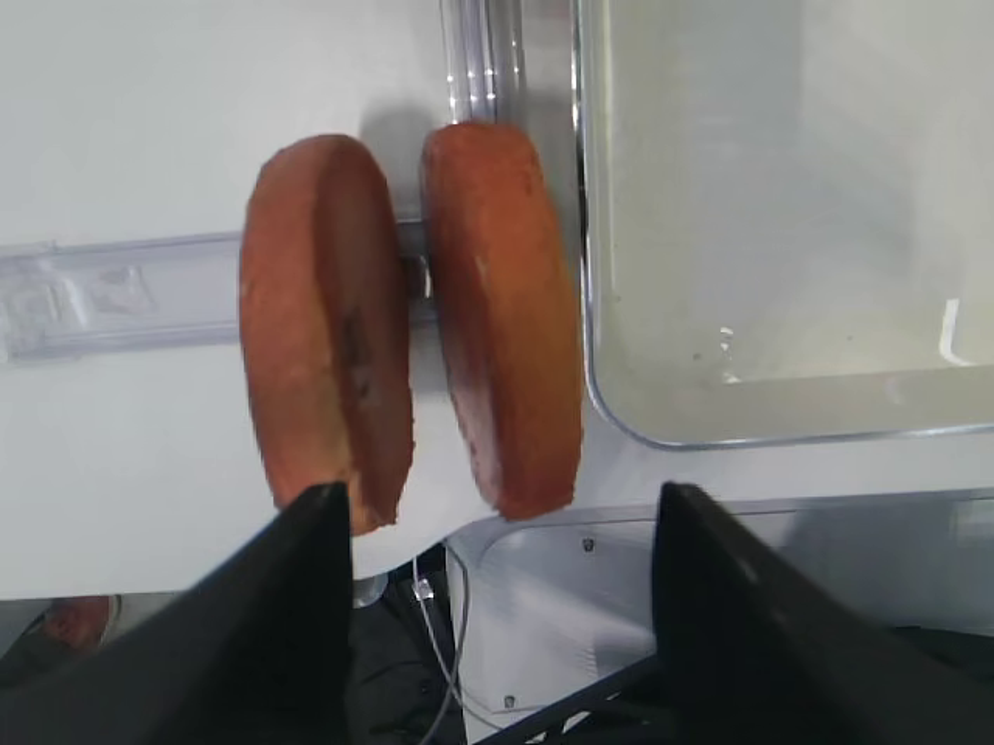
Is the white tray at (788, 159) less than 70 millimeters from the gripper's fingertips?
Nope.
